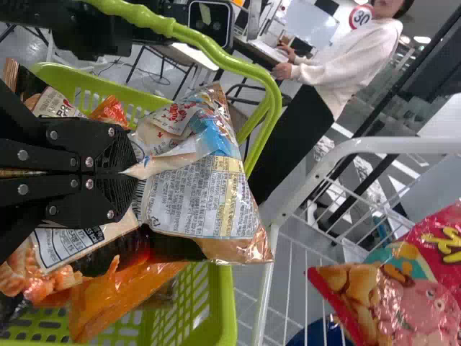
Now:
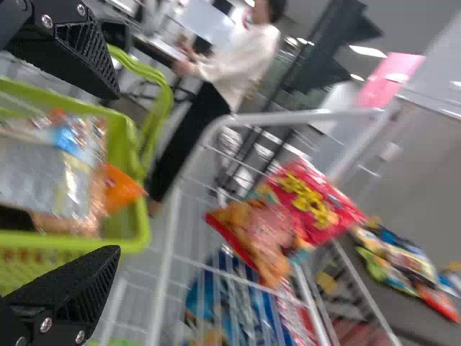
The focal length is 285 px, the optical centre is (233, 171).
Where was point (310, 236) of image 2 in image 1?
out of view
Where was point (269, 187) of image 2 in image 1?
[415, 249]
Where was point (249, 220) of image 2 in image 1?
[384, 304]
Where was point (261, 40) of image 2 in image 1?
[380, 36]
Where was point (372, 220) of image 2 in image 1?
out of view
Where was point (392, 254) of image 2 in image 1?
out of view
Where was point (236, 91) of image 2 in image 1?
[341, 96]
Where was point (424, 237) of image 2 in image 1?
out of view
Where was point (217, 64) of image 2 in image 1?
[323, 65]
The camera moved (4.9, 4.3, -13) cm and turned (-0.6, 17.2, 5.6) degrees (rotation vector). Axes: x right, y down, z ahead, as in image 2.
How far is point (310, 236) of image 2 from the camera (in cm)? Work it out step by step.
Match in image 1: out of view, so can't triangulate
Depth by eye ~ 45.4 cm
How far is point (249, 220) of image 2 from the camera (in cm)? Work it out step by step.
Match in image 1: (384, 304)
Lens distortion: small
Corrected for the turn = (384, 304) rotated by (0.6, -17.2, -5.6) degrees = (297, 277)
Parallax in y = 277 - 220 = 57 px
Pixels from centre = 277 - 171 = 106 px
Depth = (focal length * move down - pixels from centre * move ahead) / parallax = (285 * 4.3 - 106 * (-13)) / 57 = (1225.5 - (-1378)) / 57 = 2603.5 / 57 = 45.7 cm
